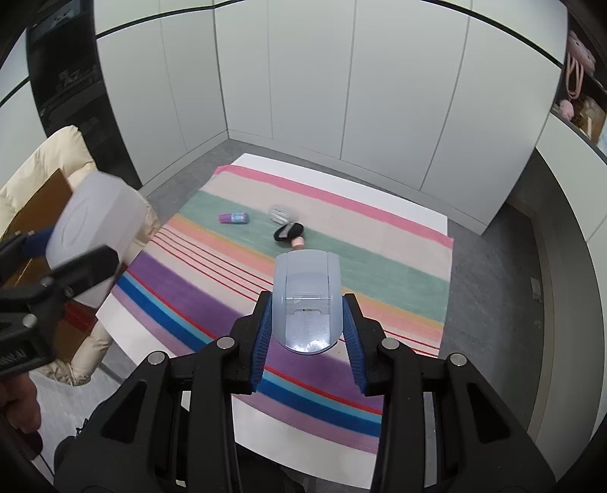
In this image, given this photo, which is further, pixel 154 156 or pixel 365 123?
pixel 154 156

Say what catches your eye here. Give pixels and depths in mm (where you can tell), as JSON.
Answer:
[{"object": "striped cloth", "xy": [345, 261]}, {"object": "purple tube", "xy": [234, 217], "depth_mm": 418}]

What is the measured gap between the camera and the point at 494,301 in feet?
2.564

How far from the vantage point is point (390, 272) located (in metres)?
0.369

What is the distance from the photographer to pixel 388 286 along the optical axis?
0.353 meters

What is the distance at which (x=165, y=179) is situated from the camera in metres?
1.250

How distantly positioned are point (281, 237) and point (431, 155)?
36.02 inches

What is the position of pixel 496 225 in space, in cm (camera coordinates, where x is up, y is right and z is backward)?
(8.5, 117.3, -107.5)

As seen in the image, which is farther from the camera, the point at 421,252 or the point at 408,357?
the point at 421,252

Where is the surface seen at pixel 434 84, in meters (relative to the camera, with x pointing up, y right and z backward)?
(0.626, 0.530, -0.685)

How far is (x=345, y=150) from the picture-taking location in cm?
117.4

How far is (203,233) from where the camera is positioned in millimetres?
413

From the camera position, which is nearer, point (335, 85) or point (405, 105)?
point (405, 105)

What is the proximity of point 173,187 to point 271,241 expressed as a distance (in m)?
1.134

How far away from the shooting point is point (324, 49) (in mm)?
809

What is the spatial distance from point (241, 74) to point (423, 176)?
1.185 metres

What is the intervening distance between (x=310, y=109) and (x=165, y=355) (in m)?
1.260

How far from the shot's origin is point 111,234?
9.5cm
